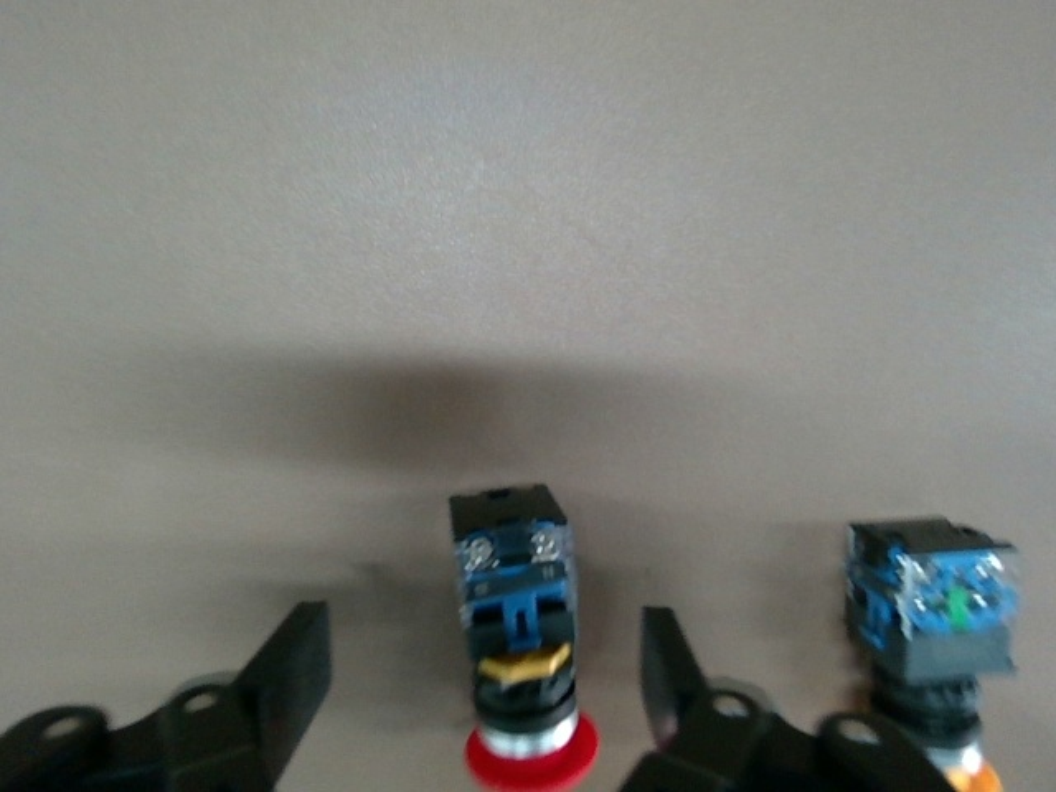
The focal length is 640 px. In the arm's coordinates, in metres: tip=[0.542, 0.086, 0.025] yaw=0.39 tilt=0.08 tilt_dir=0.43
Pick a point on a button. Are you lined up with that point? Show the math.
Button: pixel (515, 662)
Spot straight below the gripper: (490, 630)
Offset right in the picture ≈ 0.006 m
Offset up in the picture ≈ -0.008 m
Picture right, in the arm's axes = (cos(yaw), sin(yaw)) = (cos(0.39), sin(0.39)) = (0.925, 0.380)
Picture up, in the arm's axes = (-sin(yaw), cos(yaw)) = (-0.380, 0.925)
Move = offset right × picture right + offset up × picture up = 0.006 × (0.925, 0.380) + (-0.008) × (-0.380, 0.925) = (0.009, -0.005) m
New position = tip + move = (0.542, 0.086) + (0.009, -0.005) = (0.551, 0.081) m
Length of the move = √(0.009² + (-0.005)²) = 0.010 m
Lined up (within 0.02 m)? 0.010 < 0.02, so yes
